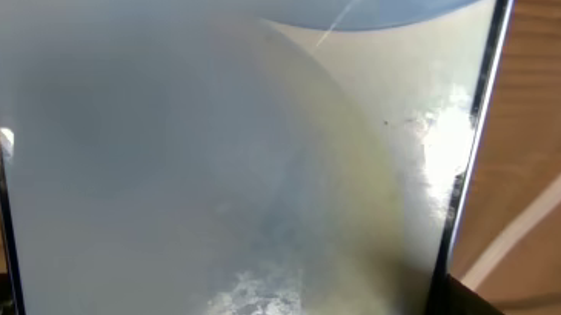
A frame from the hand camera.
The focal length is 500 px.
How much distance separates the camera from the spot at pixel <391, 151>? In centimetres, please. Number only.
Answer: 8.2
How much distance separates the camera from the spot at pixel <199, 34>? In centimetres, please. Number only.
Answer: 7.1
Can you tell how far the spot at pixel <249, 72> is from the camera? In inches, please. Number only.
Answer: 2.9
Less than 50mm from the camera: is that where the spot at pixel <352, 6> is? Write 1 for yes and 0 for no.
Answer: 0
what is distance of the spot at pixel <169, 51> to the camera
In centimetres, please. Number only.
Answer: 7.2
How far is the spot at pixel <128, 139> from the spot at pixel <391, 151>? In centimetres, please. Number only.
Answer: 4.2
